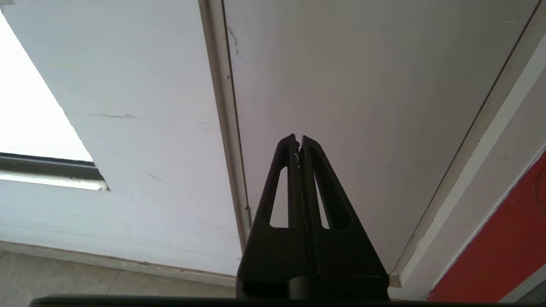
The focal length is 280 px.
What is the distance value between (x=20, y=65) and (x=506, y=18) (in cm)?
104.2

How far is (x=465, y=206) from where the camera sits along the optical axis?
671 mm

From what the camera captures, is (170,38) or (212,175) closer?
(170,38)

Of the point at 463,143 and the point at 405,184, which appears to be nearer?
the point at 463,143

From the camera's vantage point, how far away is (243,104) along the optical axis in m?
0.620

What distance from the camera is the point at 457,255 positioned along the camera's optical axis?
0.797 m

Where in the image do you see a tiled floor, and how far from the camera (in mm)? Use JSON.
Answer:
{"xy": [64, 277], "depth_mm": 1217}

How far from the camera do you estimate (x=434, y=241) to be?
30.61 inches

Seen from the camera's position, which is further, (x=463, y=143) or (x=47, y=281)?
(x=47, y=281)

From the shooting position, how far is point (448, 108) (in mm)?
552

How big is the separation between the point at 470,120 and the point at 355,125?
22.5 centimetres

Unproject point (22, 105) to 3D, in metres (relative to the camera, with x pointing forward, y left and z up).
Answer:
(0.796, 0.725, 0.148)

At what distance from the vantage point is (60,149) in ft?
2.935

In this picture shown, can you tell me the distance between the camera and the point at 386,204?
29.81 inches

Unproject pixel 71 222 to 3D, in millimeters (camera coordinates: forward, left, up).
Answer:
(1056, 777, -250)

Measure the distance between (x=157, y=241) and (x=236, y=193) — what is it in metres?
0.448

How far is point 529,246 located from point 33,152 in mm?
1376

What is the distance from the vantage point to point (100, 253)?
1199 millimetres
